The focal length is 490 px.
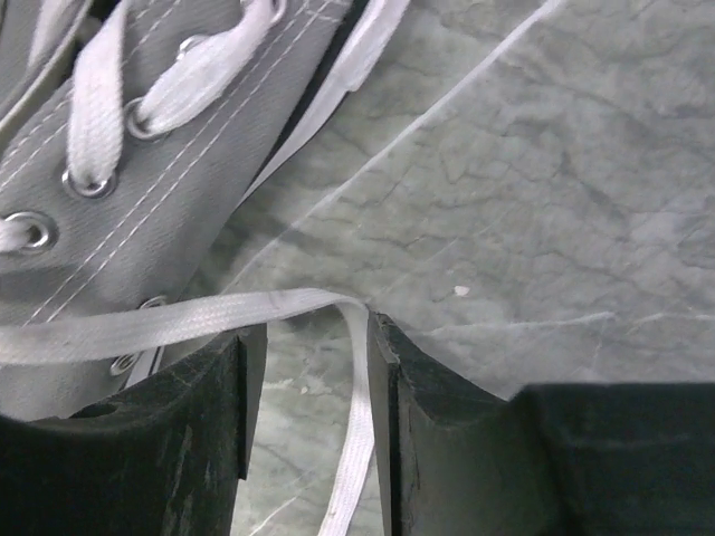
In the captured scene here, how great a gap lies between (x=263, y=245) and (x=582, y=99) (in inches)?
4.02

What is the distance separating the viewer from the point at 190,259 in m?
0.116

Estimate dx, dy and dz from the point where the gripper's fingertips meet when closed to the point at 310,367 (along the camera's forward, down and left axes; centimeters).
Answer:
(1.7, 1.6, 0.3)

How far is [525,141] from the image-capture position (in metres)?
0.140

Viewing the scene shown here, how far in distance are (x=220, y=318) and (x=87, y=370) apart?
1.30 inches

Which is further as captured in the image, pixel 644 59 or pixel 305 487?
pixel 305 487

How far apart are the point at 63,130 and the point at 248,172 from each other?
1.51 inches

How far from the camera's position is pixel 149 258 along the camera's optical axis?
0.106 metres

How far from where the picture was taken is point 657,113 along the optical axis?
0.136m

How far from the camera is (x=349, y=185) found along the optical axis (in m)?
0.147

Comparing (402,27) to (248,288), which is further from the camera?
(248,288)

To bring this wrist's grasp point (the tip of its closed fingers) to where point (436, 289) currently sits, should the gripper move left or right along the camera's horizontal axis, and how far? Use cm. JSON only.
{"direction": "right", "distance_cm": 3.8}

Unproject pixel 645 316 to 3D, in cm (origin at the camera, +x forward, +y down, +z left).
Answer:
(15.3, 1.5, -8.9)

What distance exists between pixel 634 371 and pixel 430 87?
11.0 centimetres

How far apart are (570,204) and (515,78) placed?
0.130 ft

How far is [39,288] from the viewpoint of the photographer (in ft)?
0.321

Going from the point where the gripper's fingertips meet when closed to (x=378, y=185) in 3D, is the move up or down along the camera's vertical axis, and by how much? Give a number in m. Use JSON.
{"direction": "up", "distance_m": 0.043}

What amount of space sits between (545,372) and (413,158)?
0.082 meters

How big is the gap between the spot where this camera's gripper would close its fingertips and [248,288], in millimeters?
28

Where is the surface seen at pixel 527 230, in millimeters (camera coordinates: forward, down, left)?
(148, -11, -51)

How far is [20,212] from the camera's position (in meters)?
0.090

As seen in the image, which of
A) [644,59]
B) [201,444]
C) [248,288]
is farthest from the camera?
[248,288]

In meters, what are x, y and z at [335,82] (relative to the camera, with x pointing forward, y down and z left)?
(0.116, -0.045, 0.005)

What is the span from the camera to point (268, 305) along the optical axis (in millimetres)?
134

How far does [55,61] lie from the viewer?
8.8cm

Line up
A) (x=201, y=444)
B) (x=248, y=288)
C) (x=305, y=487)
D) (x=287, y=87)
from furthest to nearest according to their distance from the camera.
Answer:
1. (x=305, y=487)
2. (x=248, y=288)
3. (x=287, y=87)
4. (x=201, y=444)

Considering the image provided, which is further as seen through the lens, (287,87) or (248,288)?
(248,288)
